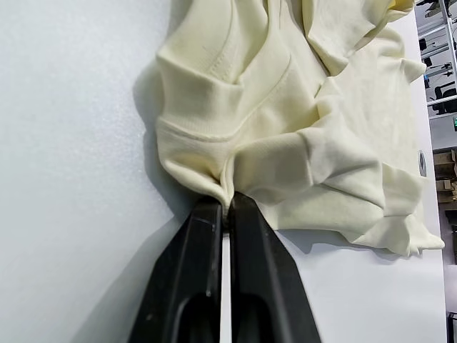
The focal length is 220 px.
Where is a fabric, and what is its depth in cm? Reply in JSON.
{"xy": [288, 119], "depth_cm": 10.4}
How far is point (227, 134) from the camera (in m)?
0.082
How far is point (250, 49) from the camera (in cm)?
9.2
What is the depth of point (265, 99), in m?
0.098
